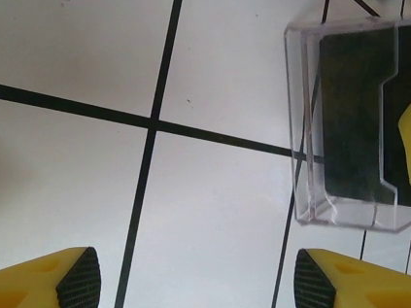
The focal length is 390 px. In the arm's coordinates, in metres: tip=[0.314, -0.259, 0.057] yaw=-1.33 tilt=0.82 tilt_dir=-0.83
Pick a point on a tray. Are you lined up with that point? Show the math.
Tray: pixel (359, 123)
Spot straight below the gripper: (96, 216)
Offset right in the picture: about 0.125 m
Offset up in the picture: about 0.025 m
Picture right, in the arm's axes = (cos(yaw), sin(yaw)) = (cos(-1.33), sin(-1.33)) = (0.238, -0.971)
Picture up, in the arm's axes = (-sin(yaw), cos(yaw)) = (0.971, 0.238)
Move = offset right * picture right + offset up * picture up = 0.125 * (0.238, -0.971) + 0.025 * (0.971, 0.238) = (0.054, -0.115) m
New position = tip + move = (0.314, -0.259) + (0.054, -0.115) = (0.368, -0.374) m
Length of the move = sqrt(0.054^2 + (-0.115)^2) = 0.127 m
Lined up (within 0.02 m)? 0.127 >= 0.02, so no
